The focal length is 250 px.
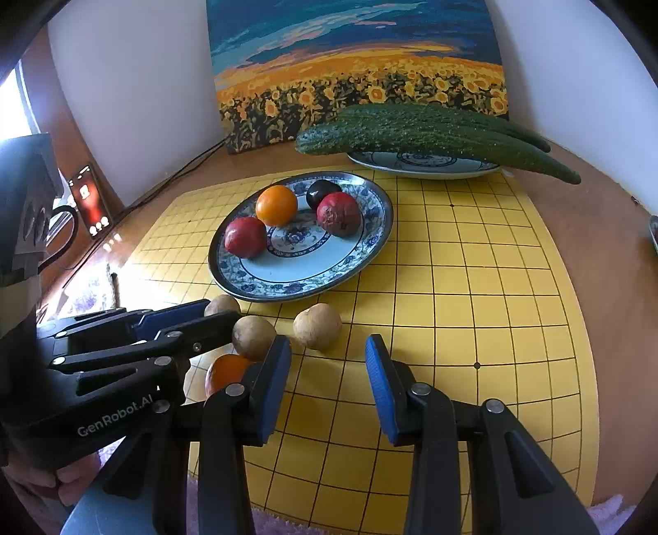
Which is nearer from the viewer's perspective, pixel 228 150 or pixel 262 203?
pixel 262 203

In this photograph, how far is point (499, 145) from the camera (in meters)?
0.156

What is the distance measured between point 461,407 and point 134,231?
460 mm

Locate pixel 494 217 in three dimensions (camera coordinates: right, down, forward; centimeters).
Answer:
(13.5, -4.8, 17.4)

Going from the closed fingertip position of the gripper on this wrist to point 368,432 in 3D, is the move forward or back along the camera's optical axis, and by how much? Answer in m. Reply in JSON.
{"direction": "back", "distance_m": 0.025}

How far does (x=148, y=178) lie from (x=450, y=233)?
1.946ft

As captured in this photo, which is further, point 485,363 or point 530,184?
point 530,184

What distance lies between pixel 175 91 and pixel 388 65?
1.365ft

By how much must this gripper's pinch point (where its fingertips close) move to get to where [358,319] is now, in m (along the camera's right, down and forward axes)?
(0.015, -0.011, 0.016)

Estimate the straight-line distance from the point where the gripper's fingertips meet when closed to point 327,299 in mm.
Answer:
37

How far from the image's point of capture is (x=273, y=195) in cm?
19.2

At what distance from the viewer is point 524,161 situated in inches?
6.00

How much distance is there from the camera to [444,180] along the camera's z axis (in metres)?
0.218

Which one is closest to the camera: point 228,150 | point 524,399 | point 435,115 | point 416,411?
point 416,411

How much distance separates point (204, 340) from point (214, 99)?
515 millimetres

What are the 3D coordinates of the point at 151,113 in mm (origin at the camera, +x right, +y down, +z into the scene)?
(-375, -339, 348)

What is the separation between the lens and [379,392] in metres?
0.083

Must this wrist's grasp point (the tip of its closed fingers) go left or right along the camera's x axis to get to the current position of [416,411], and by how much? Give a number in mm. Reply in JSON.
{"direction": "right", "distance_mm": 26}

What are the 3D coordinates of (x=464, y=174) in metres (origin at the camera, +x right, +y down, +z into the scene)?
(0.110, -0.083, 0.176)

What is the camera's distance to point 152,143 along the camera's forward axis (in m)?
0.390

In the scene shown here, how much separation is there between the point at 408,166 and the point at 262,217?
0.150 meters

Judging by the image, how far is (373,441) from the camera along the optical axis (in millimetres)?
100

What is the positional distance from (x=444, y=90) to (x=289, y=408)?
0.432m

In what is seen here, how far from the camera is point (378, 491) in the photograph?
0.273ft

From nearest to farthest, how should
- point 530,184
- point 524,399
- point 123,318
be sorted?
point 524,399 → point 123,318 → point 530,184

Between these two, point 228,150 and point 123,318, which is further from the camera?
point 228,150

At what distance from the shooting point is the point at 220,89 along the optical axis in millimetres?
336
